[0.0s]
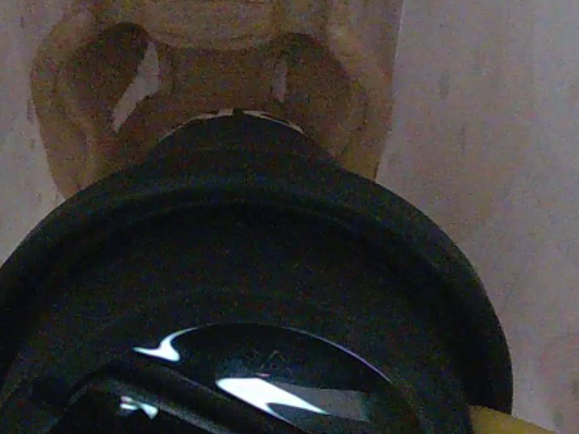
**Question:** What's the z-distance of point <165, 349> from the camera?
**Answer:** Point <165, 349> sits about 67mm away.

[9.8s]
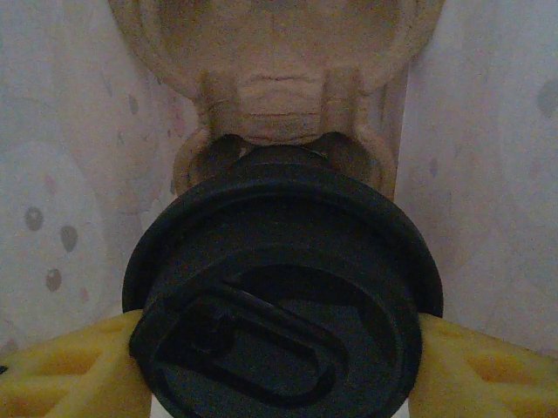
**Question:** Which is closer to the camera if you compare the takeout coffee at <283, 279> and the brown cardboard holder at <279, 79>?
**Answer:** That would be the takeout coffee.

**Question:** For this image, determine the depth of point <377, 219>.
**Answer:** 79mm.

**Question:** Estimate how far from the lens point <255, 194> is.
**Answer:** It's 78mm away.

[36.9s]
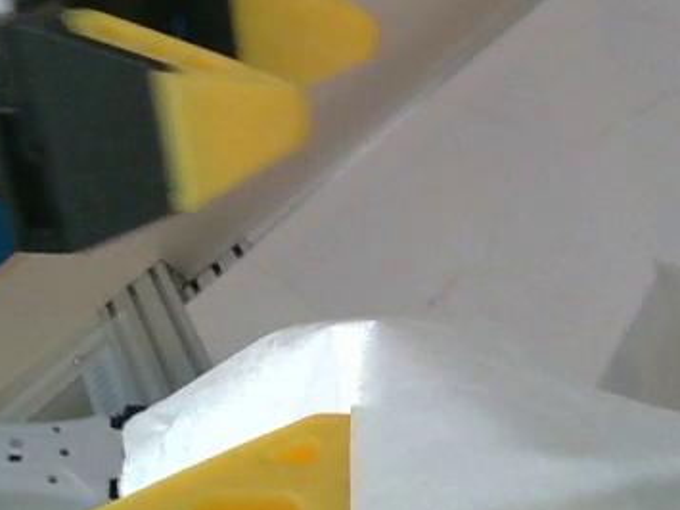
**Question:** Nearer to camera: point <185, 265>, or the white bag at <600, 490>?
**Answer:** The white bag at <600, 490> is closer to the camera.

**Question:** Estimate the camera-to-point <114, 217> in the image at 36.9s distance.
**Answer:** Approximately 188mm.

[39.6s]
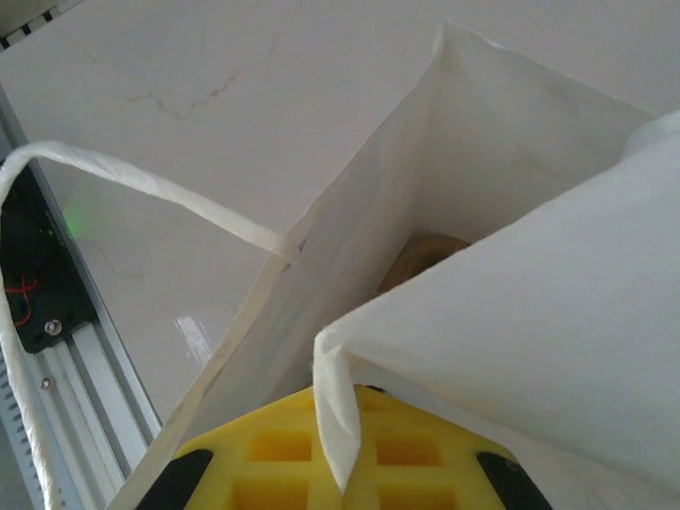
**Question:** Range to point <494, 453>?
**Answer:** The depth is 63mm.

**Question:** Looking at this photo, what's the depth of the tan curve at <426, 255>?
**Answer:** 277mm or so.

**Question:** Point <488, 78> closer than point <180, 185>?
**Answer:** yes

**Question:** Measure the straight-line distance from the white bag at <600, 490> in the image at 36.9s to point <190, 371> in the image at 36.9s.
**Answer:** Just about 695mm.

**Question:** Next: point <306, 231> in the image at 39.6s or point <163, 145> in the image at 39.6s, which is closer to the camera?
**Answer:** Point <306, 231> in the image at 39.6s, I think.

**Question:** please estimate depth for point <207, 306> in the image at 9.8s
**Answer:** Depth: 71mm.

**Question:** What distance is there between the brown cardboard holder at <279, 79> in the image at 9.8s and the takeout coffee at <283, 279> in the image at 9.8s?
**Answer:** Best guess: 90mm.

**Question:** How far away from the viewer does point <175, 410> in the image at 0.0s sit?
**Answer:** Close to 67mm.

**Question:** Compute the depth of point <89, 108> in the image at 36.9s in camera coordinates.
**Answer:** Maybe 176mm.

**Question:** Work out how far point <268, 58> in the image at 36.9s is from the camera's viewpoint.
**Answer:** Depth: 285mm.

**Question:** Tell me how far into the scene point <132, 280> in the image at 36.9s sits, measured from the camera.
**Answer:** 835mm, roughly.

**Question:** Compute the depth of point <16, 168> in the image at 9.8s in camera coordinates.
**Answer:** It's roughly 75mm from the lens.

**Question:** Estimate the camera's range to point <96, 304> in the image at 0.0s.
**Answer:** The depth is 68mm.

